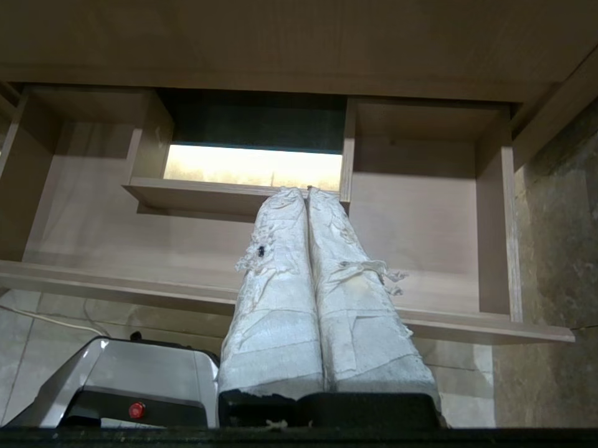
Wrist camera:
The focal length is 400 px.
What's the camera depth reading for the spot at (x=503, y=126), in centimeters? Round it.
About 72 cm.
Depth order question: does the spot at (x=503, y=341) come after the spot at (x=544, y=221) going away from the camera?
No.
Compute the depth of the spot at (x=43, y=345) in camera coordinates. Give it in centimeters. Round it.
About 93 cm.
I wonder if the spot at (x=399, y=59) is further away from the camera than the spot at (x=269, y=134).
No.
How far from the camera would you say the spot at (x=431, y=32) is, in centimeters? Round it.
About 53 cm.
